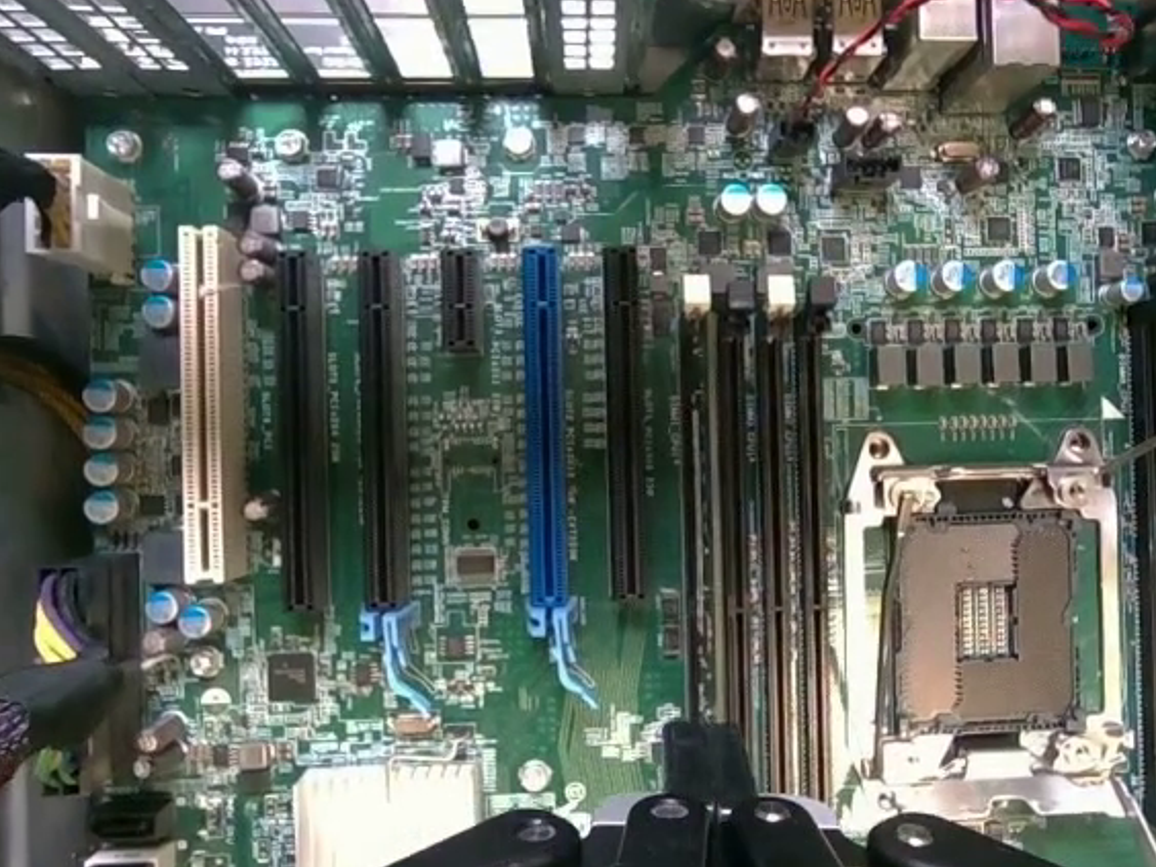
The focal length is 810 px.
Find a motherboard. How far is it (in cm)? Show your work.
Location: (531, 431)
Opposite edges: (86, 507), (1134, 485)
Size in the image = √((1134 - 86)² + (507 - 485)²) = 1048 px
Real size ≈ 27.1 cm
Depth = focal length × real size / size in the image = 810 × 27.1 / 1048 = 20.9 cm
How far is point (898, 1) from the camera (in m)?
0.199
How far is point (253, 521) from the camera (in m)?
0.204
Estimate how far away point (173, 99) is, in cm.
20.6
